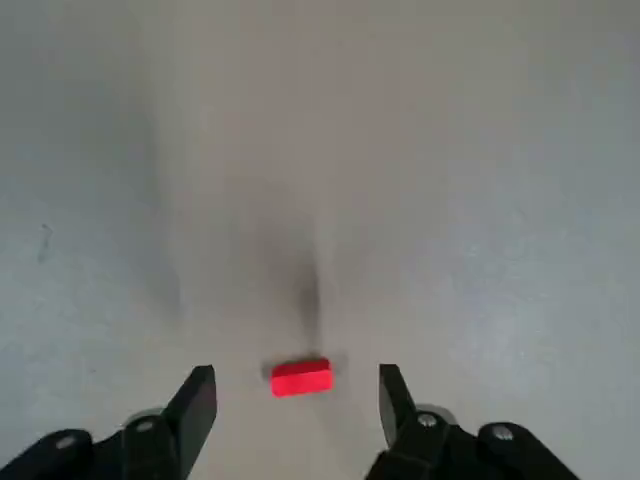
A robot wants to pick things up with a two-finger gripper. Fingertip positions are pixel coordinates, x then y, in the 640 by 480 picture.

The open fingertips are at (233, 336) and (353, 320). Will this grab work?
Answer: No

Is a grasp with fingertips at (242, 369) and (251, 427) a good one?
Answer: No

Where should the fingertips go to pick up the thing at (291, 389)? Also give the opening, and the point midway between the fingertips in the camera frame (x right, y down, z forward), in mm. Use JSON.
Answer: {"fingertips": [[297, 347], [307, 407]], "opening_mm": 34, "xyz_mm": [-10, 71, 203]}

